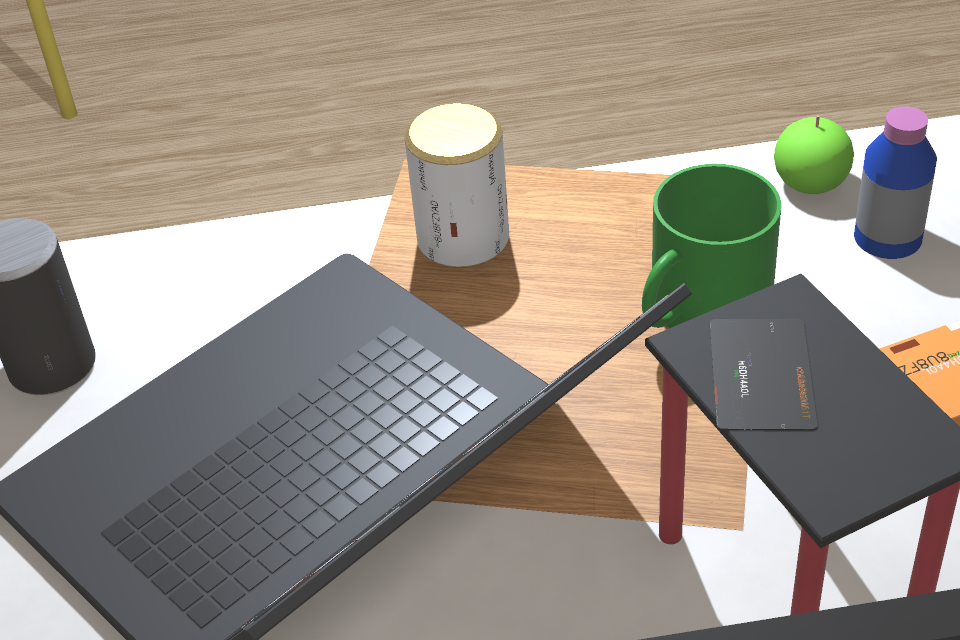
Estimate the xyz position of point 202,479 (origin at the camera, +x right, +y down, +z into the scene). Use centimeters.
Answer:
(-19.0, 10.9, 103.6)

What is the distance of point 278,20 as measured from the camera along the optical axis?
2.94 metres

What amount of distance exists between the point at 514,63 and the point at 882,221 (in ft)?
5.56

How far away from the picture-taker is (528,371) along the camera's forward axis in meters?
1.09

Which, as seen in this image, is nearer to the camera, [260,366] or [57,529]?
[57,529]

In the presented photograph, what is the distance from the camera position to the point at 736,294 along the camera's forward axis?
3.564 feet

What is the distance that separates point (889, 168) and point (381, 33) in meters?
1.88

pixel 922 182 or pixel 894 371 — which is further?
pixel 922 182

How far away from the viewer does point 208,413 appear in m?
1.08

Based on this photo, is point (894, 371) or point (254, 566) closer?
point (894, 371)

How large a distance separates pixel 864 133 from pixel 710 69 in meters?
1.47

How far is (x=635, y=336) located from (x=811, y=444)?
12.2 cm

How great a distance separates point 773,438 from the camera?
2.685 ft

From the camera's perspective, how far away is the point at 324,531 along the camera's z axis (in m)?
0.99

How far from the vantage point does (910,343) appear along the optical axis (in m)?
1.06

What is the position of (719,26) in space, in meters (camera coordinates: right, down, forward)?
(0.445, -0.546, 2.822)

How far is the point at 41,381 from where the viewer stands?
1.11 metres

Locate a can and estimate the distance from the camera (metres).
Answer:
[458, 184], 1.131 metres

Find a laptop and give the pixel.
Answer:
(277, 455)
